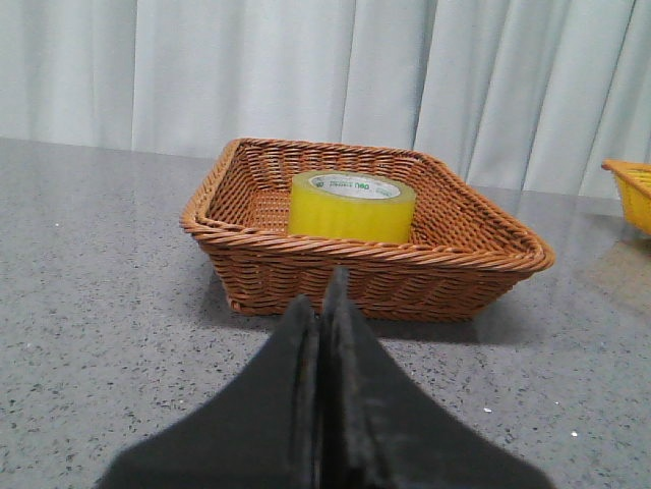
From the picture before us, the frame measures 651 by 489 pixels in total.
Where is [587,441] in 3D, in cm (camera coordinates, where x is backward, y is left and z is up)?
(-25.5, -13.2, -11.1)

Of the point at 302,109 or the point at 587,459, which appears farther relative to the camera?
the point at 302,109

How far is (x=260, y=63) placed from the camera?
29.01 inches

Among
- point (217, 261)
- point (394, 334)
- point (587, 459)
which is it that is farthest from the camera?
point (394, 334)

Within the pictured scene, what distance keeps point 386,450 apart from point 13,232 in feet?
1.498

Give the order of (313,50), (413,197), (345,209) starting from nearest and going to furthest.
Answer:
(345,209), (413,197), (313,50)

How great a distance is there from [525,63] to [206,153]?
50.5 cm

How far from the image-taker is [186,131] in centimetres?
76.4

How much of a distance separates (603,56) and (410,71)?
0.290 meters

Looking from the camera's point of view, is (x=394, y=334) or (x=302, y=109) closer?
(x=394, y=334)

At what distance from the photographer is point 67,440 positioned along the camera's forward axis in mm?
218

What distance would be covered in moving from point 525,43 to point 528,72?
0.147 ft

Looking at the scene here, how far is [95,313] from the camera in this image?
0.319 metres

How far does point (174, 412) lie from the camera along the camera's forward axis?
242 mm

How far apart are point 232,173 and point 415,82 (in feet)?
1.264

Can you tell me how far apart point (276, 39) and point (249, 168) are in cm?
24.9

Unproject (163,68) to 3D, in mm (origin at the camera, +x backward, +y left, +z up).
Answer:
(-730, 237, 222)

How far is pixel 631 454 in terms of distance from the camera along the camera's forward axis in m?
0.249

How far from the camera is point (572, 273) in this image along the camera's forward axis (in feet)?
1.570

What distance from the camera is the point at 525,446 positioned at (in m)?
0.247

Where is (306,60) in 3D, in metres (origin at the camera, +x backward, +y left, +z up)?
(-0.734, 0.029, 0.236)

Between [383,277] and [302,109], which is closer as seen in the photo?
[383,277]

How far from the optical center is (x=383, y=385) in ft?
0.259
